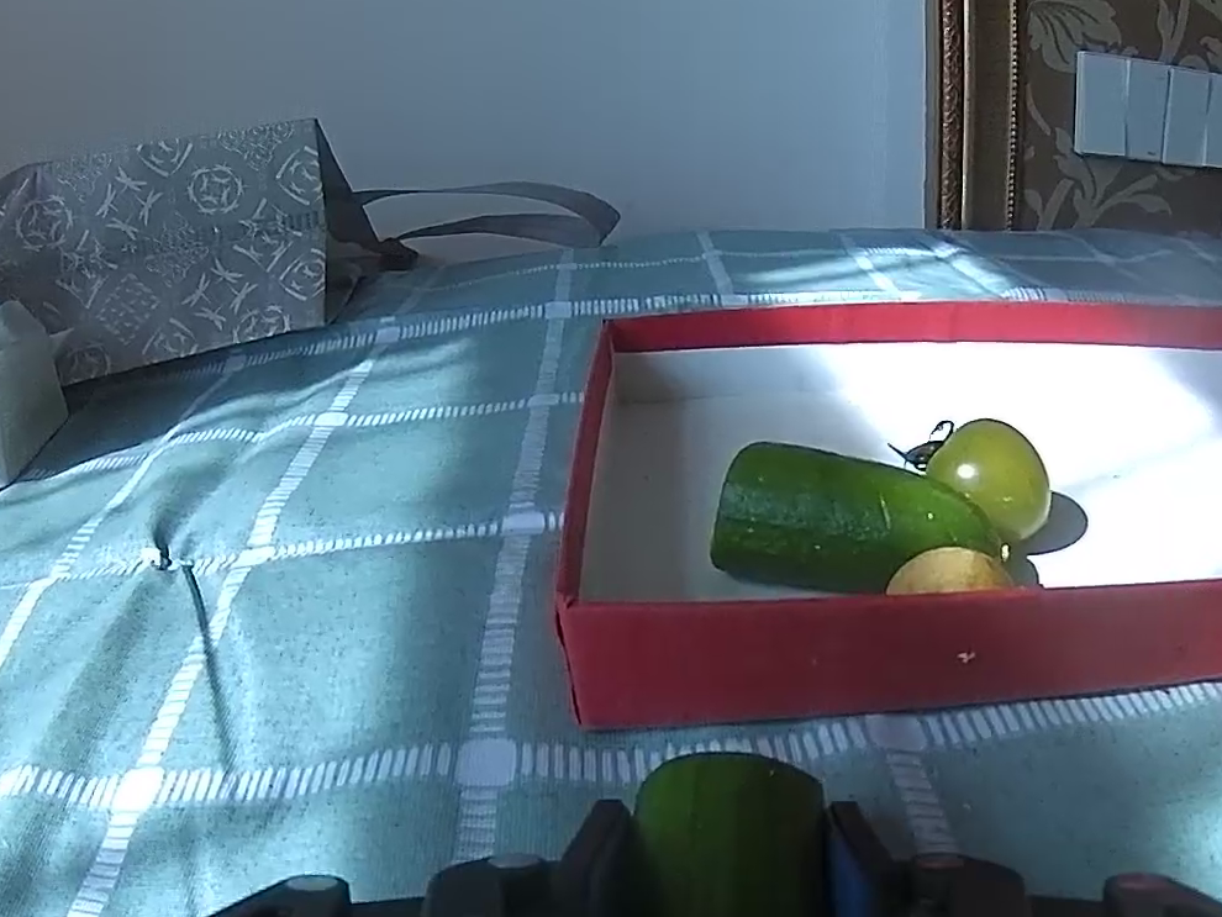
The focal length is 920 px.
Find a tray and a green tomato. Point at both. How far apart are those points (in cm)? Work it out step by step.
Tray: at (1215, 612), depth ≈ 18.6 cm
Green tomato: at (989, 462), depth ≈ 23.5 cm
Offset in the image plane ≈ 5.6 cm
Depth offset = 23.5 − 18.6 = 4.9 cm
Distance = √(offset in the image plane² + depth offset²) = √(5.6² + 4.9²) = 7.4 cm
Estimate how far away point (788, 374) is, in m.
0.339
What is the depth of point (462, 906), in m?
0.087
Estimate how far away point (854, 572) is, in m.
0.217
